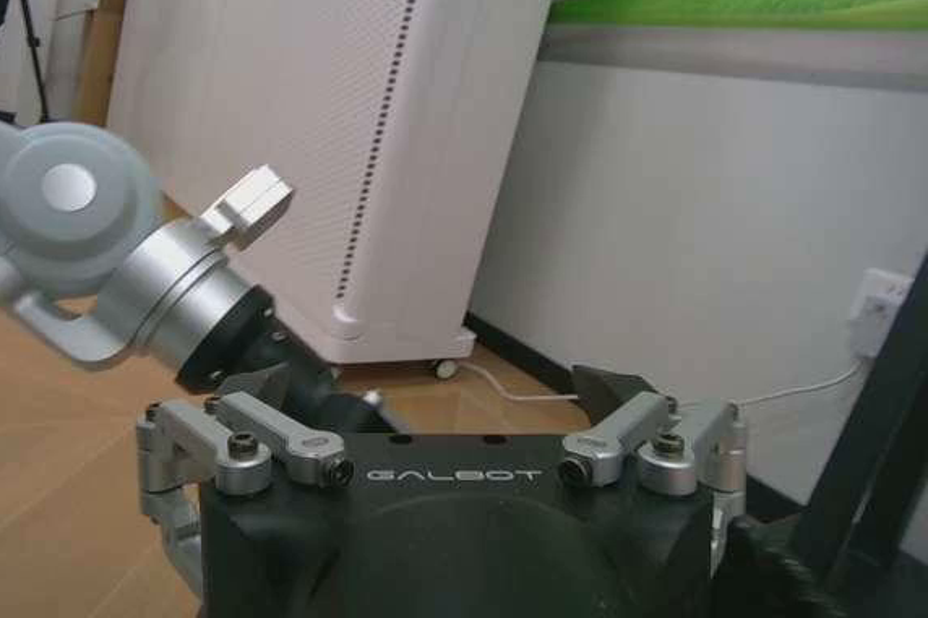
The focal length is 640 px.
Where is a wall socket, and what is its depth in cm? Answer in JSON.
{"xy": [883, 292], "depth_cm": 89.5}
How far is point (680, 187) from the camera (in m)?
1.16
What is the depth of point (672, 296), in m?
1.16
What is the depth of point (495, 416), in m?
1.16
